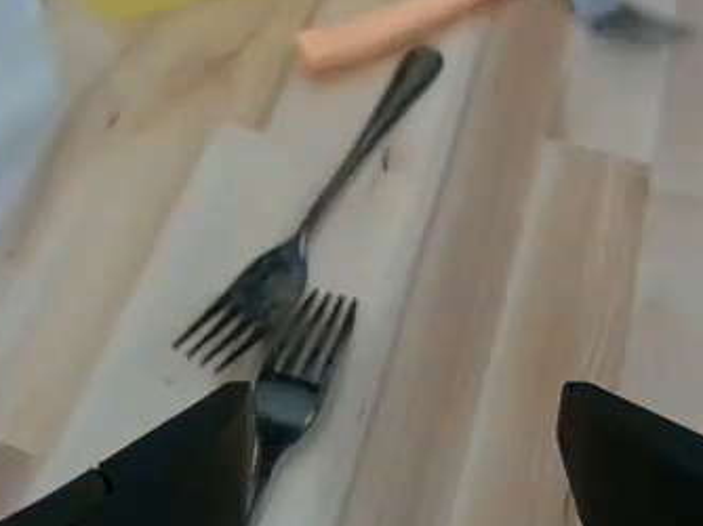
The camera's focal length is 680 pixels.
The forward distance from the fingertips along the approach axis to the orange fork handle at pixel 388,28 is 22.5 centimetres.
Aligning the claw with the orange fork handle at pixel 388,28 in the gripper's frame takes 0.8 centimetres to the right and 6.3 centimetres up.
